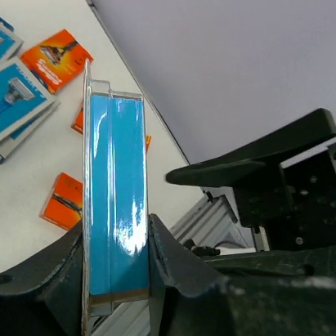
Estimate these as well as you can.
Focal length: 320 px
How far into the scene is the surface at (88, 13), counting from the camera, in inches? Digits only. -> 34.7
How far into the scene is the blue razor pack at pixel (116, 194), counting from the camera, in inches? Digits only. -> 4.9
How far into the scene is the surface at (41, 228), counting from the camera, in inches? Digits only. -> 23.1
